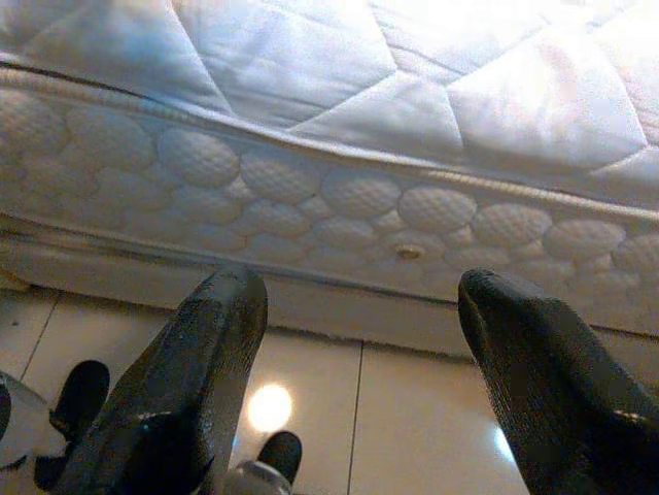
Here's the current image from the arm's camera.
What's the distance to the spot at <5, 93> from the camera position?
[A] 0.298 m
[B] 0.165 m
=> [A]
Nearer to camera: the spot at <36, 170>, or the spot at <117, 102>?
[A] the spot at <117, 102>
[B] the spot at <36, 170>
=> [A]
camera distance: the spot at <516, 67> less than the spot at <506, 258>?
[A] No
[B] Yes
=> [B]
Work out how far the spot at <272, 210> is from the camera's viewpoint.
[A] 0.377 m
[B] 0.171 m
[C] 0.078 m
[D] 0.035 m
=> [A]
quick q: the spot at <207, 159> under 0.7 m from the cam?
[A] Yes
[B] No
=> [A]
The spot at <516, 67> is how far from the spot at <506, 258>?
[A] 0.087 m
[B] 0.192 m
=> [B]
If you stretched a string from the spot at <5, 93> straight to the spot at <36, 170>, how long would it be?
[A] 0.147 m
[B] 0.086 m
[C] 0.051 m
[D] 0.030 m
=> [B]
